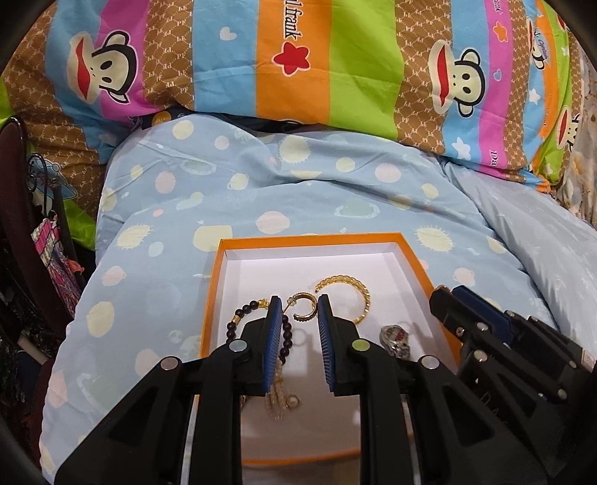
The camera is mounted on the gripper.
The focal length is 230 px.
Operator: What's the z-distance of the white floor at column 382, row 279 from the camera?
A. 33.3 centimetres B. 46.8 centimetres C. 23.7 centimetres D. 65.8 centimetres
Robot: C. 23.7 centimetres
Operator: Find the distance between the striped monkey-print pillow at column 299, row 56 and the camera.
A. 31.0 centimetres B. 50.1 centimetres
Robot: A. 31.0 centimetres
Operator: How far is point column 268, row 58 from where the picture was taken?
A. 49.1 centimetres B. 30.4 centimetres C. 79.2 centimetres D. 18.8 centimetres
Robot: B. 30.4 centimetres
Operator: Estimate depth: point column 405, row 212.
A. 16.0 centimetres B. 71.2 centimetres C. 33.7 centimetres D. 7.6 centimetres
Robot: C. 33.7 centimetres
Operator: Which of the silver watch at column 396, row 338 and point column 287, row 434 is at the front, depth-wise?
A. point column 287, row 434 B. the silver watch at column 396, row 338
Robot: A. point column 287, row 434
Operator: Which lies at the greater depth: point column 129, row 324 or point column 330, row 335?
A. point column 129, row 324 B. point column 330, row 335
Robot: A. point column 129, row 324
